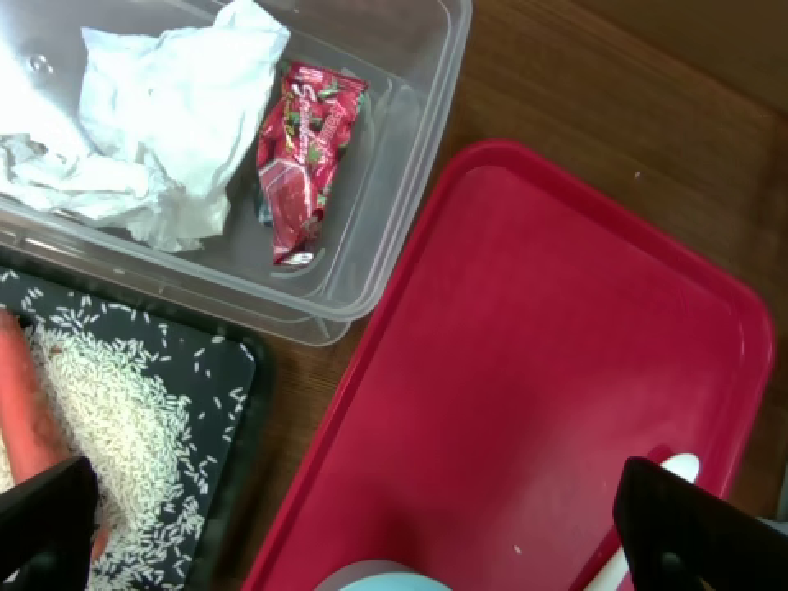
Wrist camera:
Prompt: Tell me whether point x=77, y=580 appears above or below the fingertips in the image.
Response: Below

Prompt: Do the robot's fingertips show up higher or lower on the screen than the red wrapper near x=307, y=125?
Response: Lower

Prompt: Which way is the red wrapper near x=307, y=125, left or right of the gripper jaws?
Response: Left

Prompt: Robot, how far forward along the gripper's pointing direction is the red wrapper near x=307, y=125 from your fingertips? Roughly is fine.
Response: Roughly 27 cm

